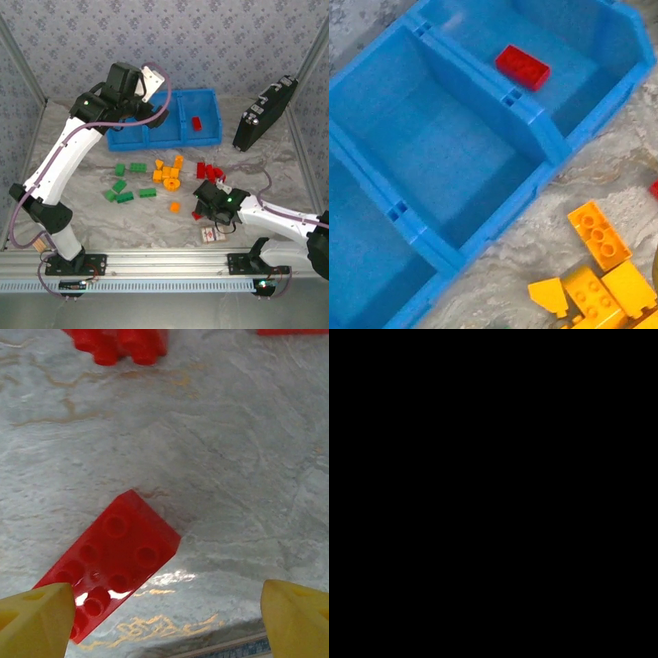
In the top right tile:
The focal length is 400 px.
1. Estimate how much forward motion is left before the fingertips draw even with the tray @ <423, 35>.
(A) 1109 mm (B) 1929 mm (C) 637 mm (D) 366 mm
D
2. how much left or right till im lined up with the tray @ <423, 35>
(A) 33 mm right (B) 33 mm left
B
